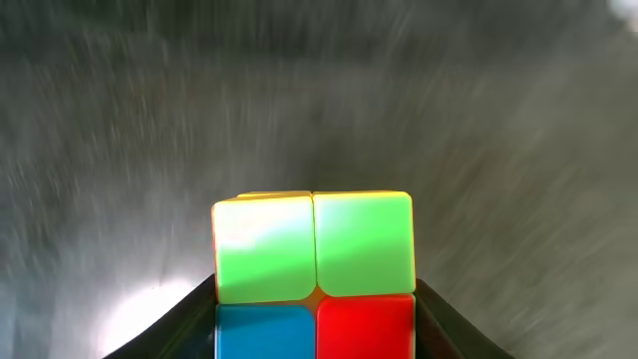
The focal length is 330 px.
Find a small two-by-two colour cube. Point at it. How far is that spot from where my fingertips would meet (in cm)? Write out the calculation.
Where the fingertips would meet: at (318, 283), depth ≈ 9.9 cm
Small two-by-two colour cube: at (315, 248), depth ≈ 8.0 cm
Forward = object depth − fingertip depth = 8.0 − 9.9 = -1.9 cm
Right of the fingertips ≈ -0.1 cm
Down from the fingertips ≈ -1.4 cm
Distance = √(forward² + right² + down²) = √((-1.9)² + (-0.1)² + (-1.4)²) = 2.4 cm
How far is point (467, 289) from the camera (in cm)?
20.7
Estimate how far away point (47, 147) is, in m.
0.192
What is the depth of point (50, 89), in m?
0.196
